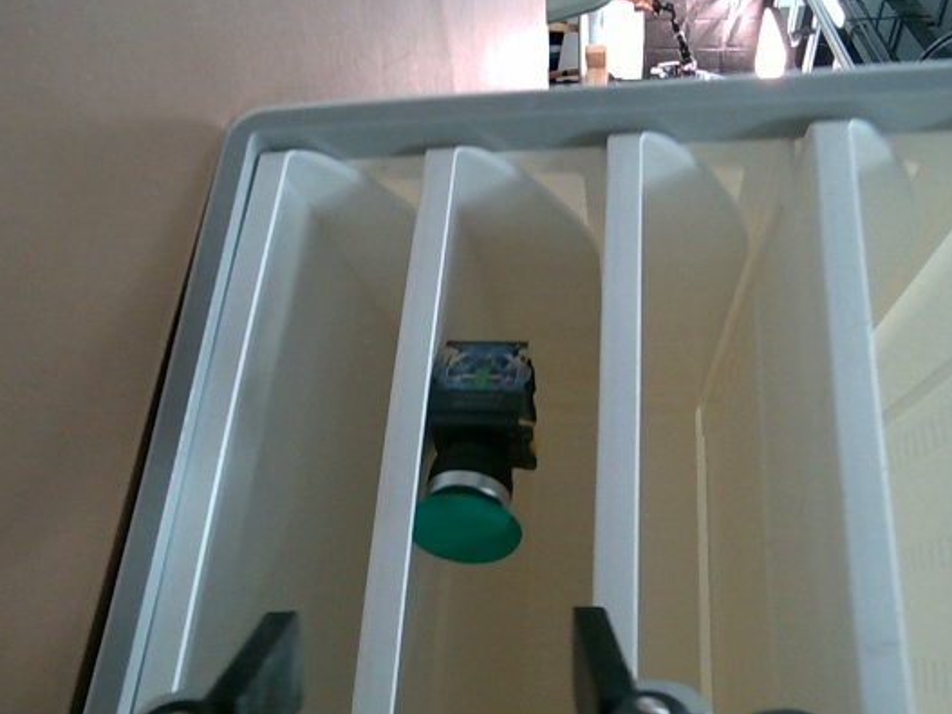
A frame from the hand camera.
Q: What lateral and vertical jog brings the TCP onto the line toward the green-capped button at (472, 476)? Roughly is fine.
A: 7 mm to the right / 26 mm up.
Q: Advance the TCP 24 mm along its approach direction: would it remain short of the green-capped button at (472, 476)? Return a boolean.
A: True
